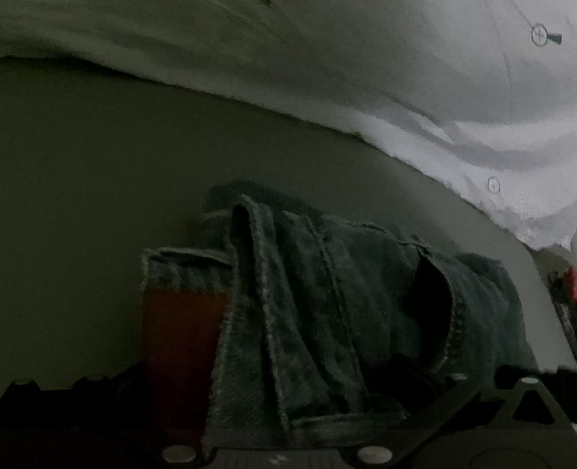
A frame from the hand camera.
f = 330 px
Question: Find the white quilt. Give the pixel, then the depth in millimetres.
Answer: <388, 71>, 296 millimetres

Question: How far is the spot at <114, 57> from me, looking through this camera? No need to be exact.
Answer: 241 millimetres.

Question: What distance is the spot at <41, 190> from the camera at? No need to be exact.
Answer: 161 millimetres.

